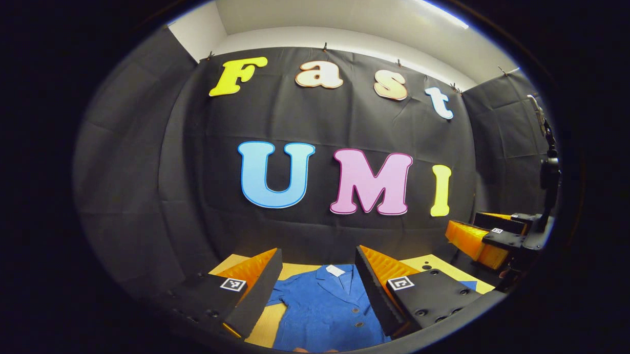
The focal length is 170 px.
What distance separates the spot at (280,208) from the camera? Give it in centimetres. Answer: ~65.3 cm
Can you measure the spot at (280,208) to the spot at (340,218)? Give it in centimetres. Answer: ~25.7 cm
What depth does the camera see the spot at (244,252) at? Give it in centimetres. Answer: ~64.0 cm
From where this photo was taken, how far away is the spot at (190,204)? Give it in centimetres. Answer: ~62.4 cm
Work out how far the spot at (391,112) is from the camera's viewpoint. Give it in centimetres. Answer: ~67.6 cm
What's the depth to the spot at (340,218)? Give it in centimetres. Answer: ~66.3 cm
So how far away from us is the spot at (433,99) in this picture? Give it in centimetres. Answer: ~64.5 cm
